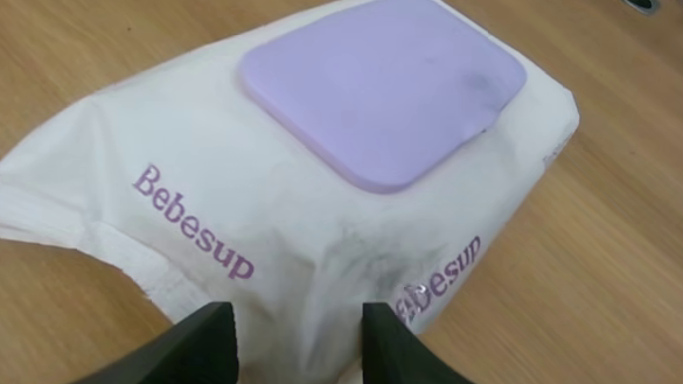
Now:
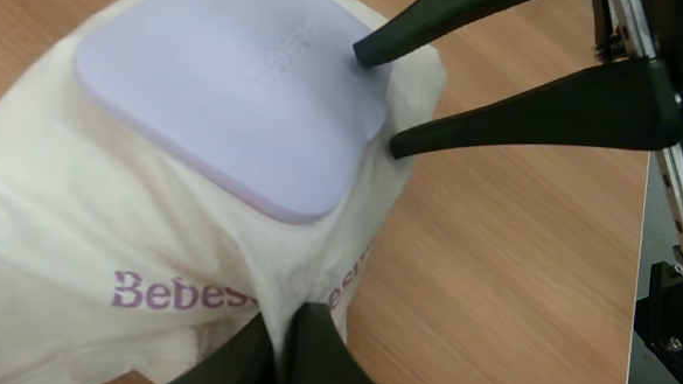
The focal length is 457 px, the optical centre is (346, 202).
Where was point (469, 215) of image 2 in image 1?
[587, 236]
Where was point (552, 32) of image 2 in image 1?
[677, 63]
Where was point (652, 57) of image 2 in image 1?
out of view
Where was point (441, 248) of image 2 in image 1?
[559, 263]
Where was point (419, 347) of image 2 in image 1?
[537, 352]
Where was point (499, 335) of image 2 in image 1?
[617, 354]
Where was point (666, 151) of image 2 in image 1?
out of view
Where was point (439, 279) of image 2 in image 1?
[557, 292]
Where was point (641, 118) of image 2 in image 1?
out of view
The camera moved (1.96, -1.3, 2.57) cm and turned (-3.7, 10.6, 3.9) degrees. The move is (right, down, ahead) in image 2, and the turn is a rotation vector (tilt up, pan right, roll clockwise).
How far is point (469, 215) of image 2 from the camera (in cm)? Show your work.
Same point in image 1: (587, 236)
Lens distortion: small
Without the rotation = (587, 236) rotated by (3.7, -10.6, -3.9) degrees = (488, 192)
Disparity in y = 192 − 215 = -23 px
Pixels from centre = 192 − 202 = -10 px
Depth = (focal length × move down − pixels from centre × move ahead) / disparity = (457 × (-1.3) − (-10) × 2.57) / (-23) = (-594.1 − (-25.7)) / (-23) = -568.4 / (-23) = 24.7 cm
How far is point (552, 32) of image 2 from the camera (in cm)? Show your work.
Same point in image 1: (677, 63)
Lens distortion: small
Without the rotation = (677, 63) rotated by (3.7, -10.6, -3.9) degrees = (558, 29)
Disparity in x = 558 − 552 = 6 px, too small to triangulate
Depth by eye ≈ 45.5 cm
